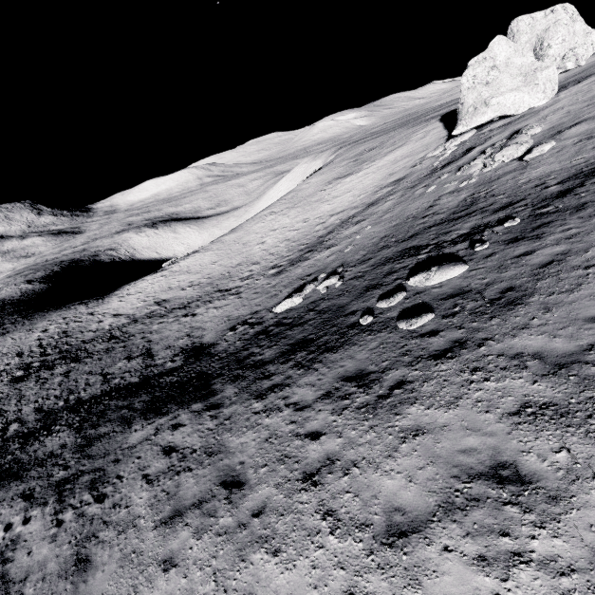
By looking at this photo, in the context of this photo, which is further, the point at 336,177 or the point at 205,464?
the point at 336,177

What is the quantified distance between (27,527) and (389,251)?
61.8 feet

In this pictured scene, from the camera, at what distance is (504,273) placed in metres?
9.03

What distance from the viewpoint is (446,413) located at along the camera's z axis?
6081mm

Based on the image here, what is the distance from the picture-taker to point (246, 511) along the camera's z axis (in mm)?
6774

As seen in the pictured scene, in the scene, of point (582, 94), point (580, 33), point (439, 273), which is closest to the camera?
point (439, 273)

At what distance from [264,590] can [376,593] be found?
2045mm

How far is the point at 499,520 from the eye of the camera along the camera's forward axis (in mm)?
4303

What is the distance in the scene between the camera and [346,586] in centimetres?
464

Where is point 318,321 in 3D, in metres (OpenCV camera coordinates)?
(0.93, 1.05, 13.49)

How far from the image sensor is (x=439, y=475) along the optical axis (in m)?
5.20

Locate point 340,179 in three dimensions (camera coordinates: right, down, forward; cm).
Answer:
(613, -1688, 4349)

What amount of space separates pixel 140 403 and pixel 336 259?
14.5m

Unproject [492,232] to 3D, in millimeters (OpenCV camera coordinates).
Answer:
(7587, -2510, 11747)

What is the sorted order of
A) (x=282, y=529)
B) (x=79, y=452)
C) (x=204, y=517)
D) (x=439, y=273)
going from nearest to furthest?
(x=282, y=529)
(x=204, y=517)
(x=439, y=273)
(x=79, y=452)

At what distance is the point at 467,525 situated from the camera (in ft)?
14.6

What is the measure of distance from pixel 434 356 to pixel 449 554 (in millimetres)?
4114

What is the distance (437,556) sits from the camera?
14.3 feet

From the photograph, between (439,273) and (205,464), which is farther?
(439,273)

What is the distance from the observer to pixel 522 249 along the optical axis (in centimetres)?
965

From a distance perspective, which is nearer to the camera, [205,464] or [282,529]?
[282,529]

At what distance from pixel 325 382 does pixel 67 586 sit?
829cm

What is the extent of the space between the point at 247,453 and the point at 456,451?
540 cm
